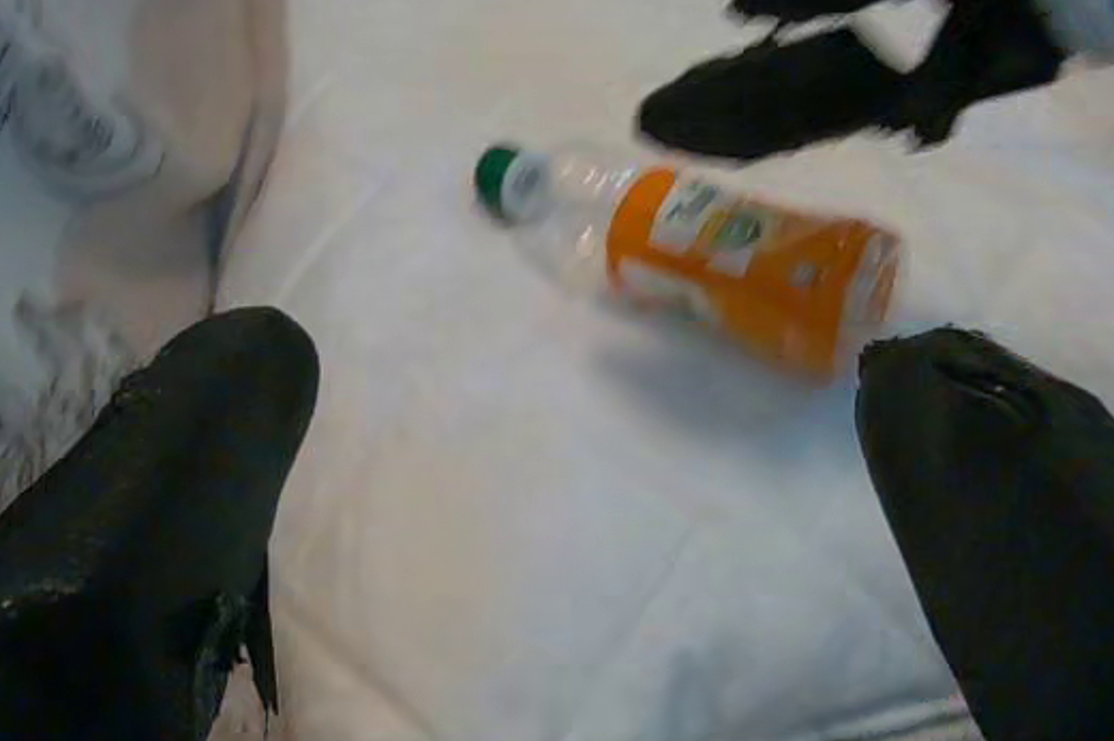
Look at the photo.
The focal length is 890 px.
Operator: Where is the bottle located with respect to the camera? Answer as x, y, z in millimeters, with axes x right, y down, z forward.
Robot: (97, -3, 302)
